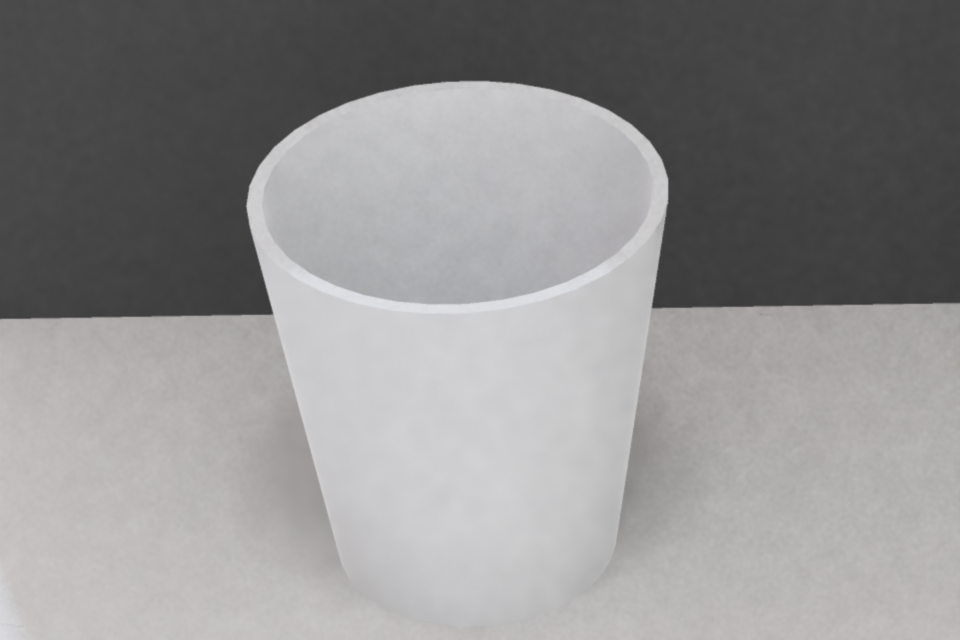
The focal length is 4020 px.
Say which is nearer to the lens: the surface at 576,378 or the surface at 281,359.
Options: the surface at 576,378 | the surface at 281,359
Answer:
the surface at 576,378
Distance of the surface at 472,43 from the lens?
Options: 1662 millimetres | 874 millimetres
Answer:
874 millimetres
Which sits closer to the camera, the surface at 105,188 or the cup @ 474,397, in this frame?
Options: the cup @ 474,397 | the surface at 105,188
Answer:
the cup @ 474,397
